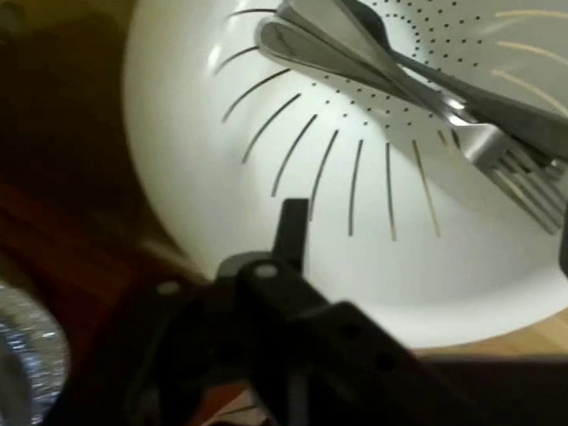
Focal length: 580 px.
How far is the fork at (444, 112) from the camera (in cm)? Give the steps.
True size ≈ 19.6 cm
Opposite edges: (280, 7), (555, 184)
Size in the image = sqrt((555 - 280)^2 + (184 - 7)^2) = 327 px
Distance = focal length * true size / size in the image = 580 * 19.6 / 327 = 34.8 cm
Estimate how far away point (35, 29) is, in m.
0.399
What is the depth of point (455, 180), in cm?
39.2
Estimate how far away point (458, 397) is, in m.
0.076
